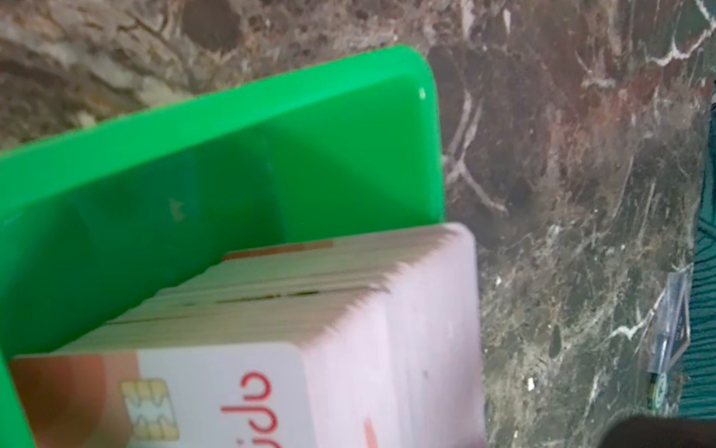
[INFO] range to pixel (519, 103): 24.8 cm.
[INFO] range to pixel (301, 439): 7.2 cm.
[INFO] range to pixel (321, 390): 7.3 cm.
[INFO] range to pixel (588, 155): 31.4 cm.
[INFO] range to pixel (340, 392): 7.7 cm.
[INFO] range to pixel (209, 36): 11.9 cm.
